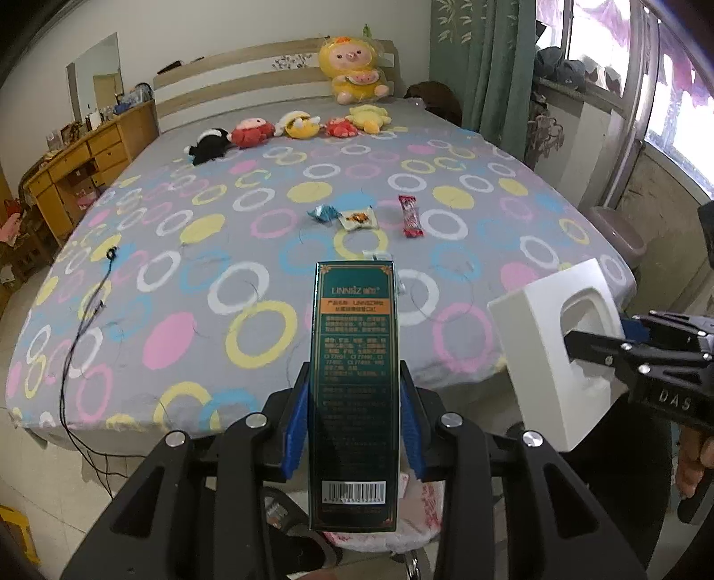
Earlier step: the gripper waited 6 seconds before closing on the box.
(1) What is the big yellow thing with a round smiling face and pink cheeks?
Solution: It is a large plush toy sitting at the head of the bed.
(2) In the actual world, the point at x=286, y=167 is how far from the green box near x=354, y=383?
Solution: Around 78.5 centimetres, point to point.
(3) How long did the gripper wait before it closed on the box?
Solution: 6 seconds
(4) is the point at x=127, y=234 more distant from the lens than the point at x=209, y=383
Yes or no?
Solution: Yes
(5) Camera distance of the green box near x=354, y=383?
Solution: 10.0 centimetres.
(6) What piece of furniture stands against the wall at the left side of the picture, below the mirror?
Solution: A wooden dressing table with drawers
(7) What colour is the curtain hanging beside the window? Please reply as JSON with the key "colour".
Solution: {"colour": "green"}
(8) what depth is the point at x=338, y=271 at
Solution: Its depth is about 11.6 centimetres.
